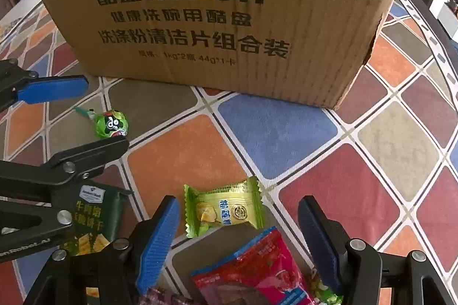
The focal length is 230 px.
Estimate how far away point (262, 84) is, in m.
0.150
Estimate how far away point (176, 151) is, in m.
0.148
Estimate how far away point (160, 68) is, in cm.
15.8
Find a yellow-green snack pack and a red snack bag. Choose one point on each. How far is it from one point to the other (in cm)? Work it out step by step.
Yellow-green snack pack: at (234, 203), depth ~ 11.8 cm
Red snack bag: at (255, 292), depth ~ 9.3 cm
Difference in the image plane ~ 4.2 cm
Depth difference = 11.8 - 9.3 = 2.5 cm
Total distance = sqrt(difference in the image plane**2 + depth difference**2) = sqrt(4.2**2 + 2.5**2) = 4.9 cm
